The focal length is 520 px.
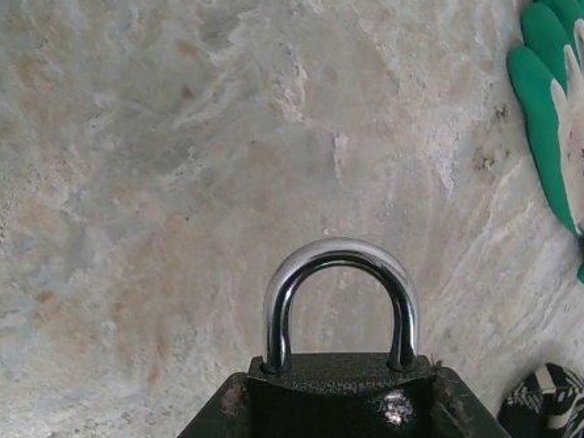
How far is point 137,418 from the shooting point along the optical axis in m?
0.216

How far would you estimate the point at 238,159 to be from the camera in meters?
0.226

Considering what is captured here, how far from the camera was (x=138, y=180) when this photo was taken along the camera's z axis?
0.674 feet

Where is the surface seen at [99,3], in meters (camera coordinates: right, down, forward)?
(-0.069, -0.078, 0.191)

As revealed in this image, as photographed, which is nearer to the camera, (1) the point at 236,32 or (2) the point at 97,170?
(2) the point at 97,170

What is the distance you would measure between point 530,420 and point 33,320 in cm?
32.7

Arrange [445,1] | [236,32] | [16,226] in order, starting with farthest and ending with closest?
[445,1] > [236,32] > [16,226]

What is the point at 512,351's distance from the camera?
34.5 cm

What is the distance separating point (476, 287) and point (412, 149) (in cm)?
10.5

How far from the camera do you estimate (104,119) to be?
19.6 centimetres

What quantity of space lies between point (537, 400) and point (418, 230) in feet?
0.561

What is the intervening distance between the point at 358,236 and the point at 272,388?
0.178m

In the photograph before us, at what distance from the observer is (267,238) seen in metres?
0.237

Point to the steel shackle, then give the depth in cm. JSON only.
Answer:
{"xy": [340, 291], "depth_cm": 26.2}

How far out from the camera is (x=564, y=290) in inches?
14.59

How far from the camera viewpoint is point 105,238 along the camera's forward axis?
0.662 ft

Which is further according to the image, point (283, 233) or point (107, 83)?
point (283, 233)

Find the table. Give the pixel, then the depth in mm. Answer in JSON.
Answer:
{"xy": [109, 166], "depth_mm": 200}

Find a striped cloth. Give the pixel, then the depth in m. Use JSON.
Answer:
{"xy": [563, 429], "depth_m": 0.353}

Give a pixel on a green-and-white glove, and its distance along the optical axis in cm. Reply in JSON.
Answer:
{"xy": [583, 100], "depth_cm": 32.1}

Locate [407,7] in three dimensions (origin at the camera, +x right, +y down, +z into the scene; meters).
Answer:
(0.060, -0.110, 0.262)
